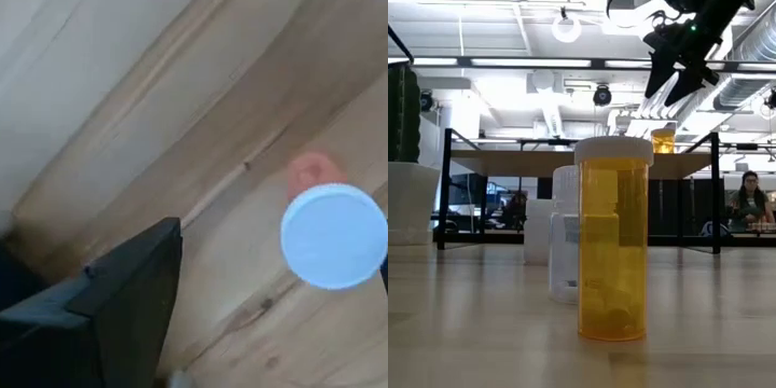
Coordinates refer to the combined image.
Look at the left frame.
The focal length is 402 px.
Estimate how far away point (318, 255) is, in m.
0.093
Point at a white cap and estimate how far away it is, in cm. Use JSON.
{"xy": [334, 236], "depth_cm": 9.2}
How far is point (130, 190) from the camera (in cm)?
16.7
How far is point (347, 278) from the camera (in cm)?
9.4
